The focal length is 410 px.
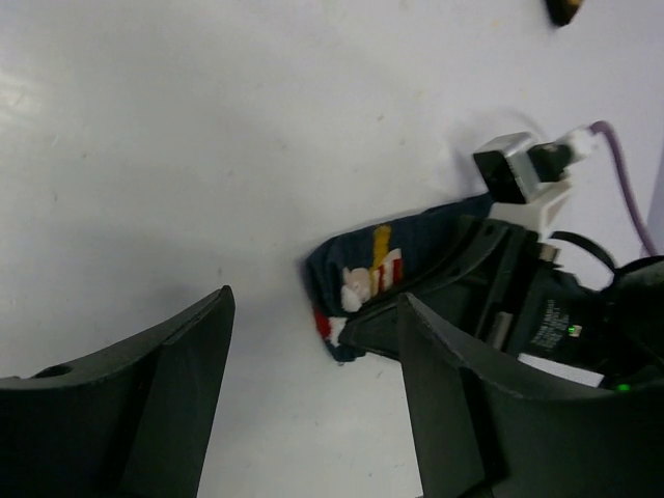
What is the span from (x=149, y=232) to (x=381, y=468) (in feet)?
0.818

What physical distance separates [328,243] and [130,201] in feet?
0.362

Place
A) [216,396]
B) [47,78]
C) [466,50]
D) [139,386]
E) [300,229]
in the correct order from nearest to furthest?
[139,386] → [216,396] → [47,78] → [300,229] → [466,50]

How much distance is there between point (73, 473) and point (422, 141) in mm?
278

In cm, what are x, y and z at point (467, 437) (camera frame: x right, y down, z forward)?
(2.5, 3.4, 7.3)

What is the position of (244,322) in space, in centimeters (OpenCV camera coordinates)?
(-4.7, 3.9, 22.3)

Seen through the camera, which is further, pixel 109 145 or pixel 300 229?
pixel 300 229

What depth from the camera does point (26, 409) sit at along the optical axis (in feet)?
0.164

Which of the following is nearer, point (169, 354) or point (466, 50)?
point (169, 354)

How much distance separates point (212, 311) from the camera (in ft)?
0.402

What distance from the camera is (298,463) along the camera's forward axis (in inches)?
10.26

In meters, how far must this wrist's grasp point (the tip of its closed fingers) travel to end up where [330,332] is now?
0.106

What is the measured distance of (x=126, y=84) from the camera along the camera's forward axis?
17.3cm

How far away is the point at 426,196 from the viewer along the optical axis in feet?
0.996

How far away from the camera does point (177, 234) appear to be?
0.195 m

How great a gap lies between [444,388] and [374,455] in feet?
0.823

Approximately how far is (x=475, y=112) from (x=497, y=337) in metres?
0.188

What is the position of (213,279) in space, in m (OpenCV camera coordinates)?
(-0.060, 0.014, 0.209)

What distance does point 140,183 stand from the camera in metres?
0.182

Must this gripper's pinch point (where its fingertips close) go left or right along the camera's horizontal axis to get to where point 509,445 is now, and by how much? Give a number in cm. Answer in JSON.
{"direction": "right", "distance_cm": 3.1}

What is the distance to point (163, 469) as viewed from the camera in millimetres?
90

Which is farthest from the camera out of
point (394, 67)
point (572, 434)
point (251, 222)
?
point (394, 67)

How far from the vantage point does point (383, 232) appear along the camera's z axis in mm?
266

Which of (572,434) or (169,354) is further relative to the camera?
(169,354)

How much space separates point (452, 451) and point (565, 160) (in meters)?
0.226

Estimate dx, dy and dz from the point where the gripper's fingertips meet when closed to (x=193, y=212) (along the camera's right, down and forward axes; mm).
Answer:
(-61, -37, 49)

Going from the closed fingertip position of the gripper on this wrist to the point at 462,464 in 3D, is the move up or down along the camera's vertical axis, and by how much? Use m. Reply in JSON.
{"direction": "down", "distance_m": 0.023}
